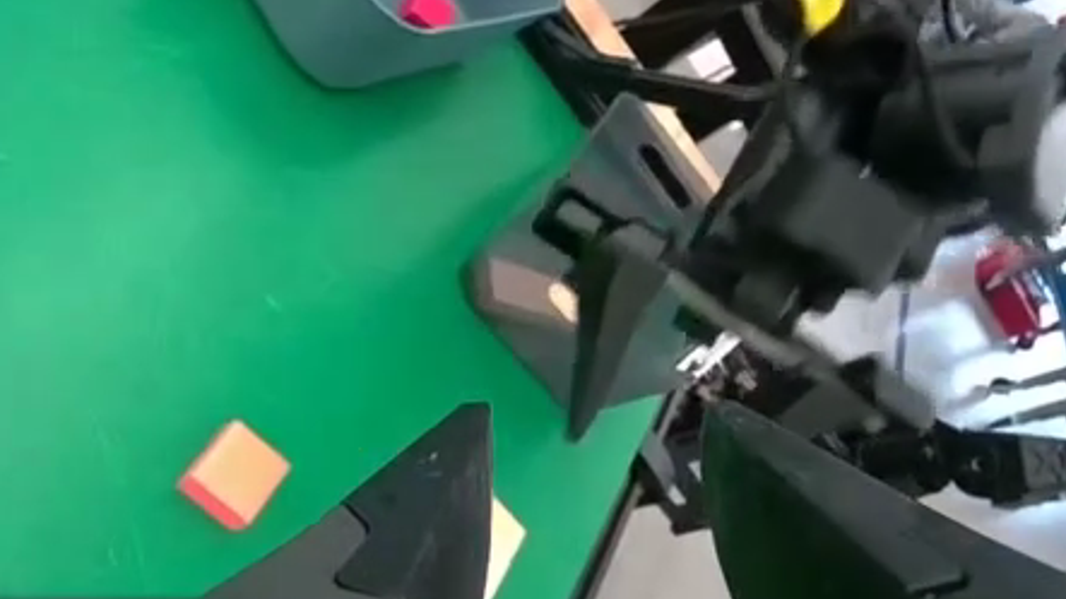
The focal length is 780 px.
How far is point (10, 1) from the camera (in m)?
0.337
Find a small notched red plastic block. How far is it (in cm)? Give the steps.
Location: (237, 472)
Edges: (208, 510), (263, 441)
Apparent size = √((263 − 208)² + (510 − 441)²) = 88 px
True size ≈ 3.4 cm
Distance = focal length × true size ÷ apparent size = 780 × 3.4 ÷ 88 = 30.1 cm
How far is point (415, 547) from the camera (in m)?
0.066
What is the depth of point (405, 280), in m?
0.439
